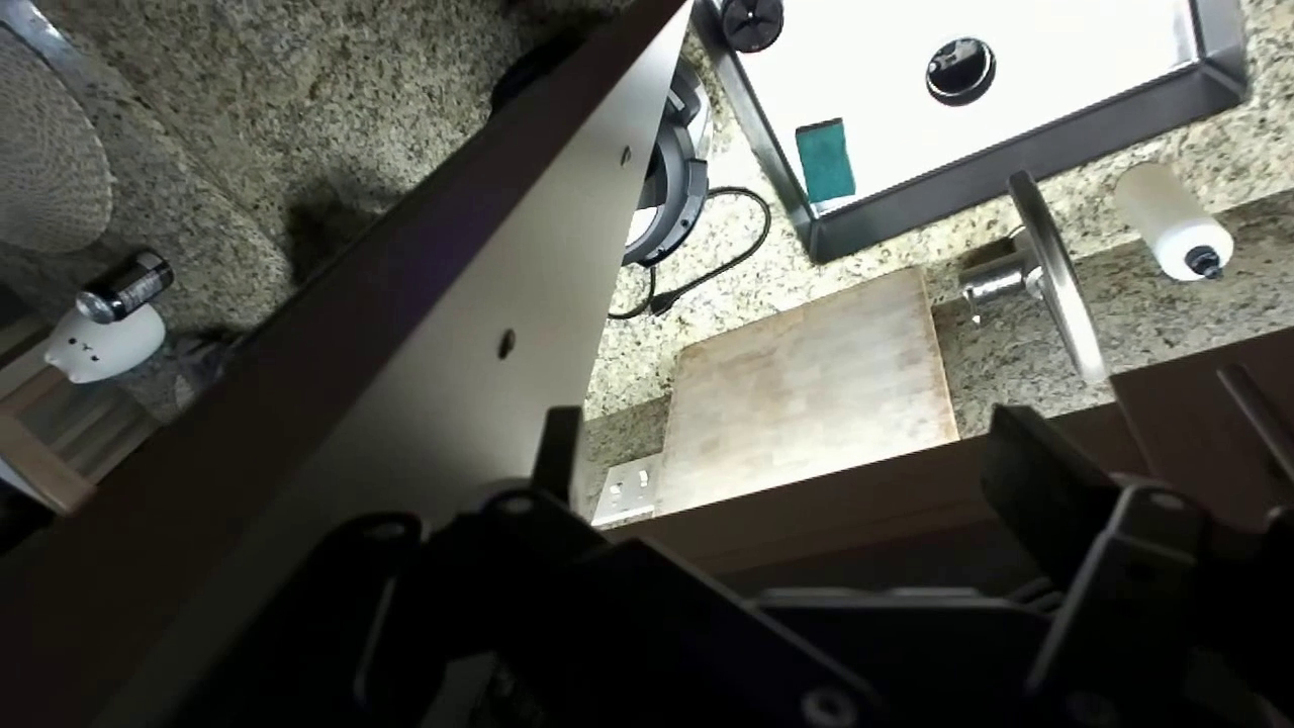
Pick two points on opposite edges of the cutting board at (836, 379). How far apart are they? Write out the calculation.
Actual size ≈ 37.5 cm
Opposite edges: (668, 423), (939, 353)
Size in the image = √((939 − 668)² + (423 − 353)²) = 280 px
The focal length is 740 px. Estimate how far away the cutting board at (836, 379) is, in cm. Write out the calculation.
Depth = focal length × actual size / size in the image = 740 × 37.5 / 280 = 99.1 cm
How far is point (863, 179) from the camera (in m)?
1.121
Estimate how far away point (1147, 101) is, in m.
0.940
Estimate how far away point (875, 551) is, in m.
0.387
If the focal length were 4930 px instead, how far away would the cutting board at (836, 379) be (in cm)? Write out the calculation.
Depth = focal length × actual size / size in the image = 4930 × 37.5 / 280 = 660.3 cm
